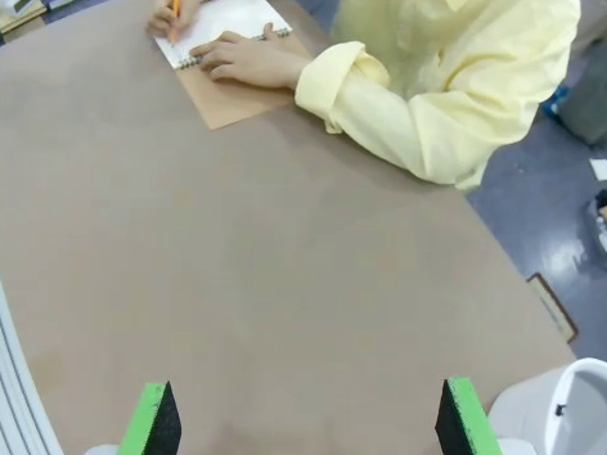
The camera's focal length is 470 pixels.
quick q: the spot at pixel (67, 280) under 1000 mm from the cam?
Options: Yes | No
Yes
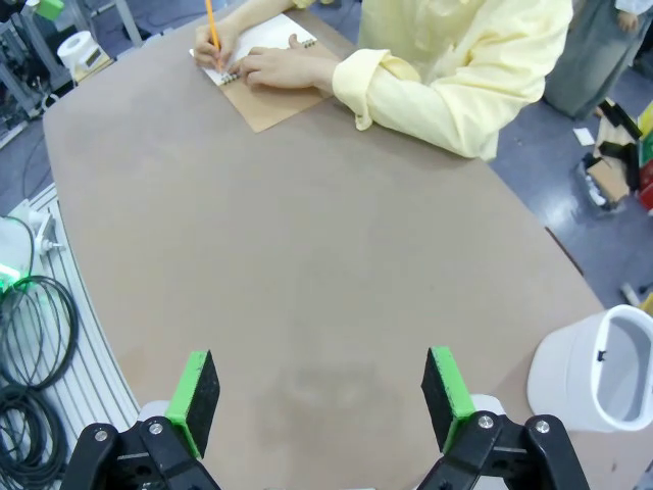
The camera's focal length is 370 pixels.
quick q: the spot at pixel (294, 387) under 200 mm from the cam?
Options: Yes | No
No
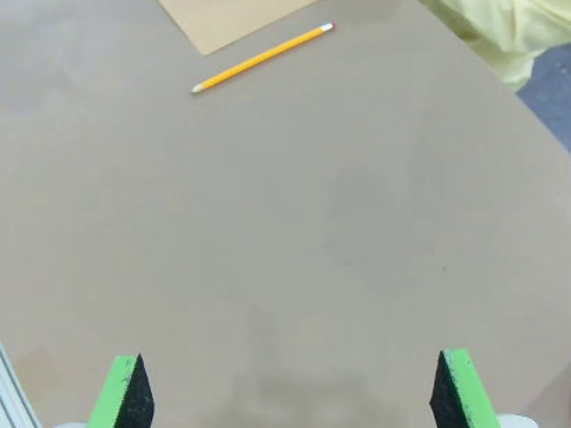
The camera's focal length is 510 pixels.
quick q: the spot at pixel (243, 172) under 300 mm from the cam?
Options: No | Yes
No
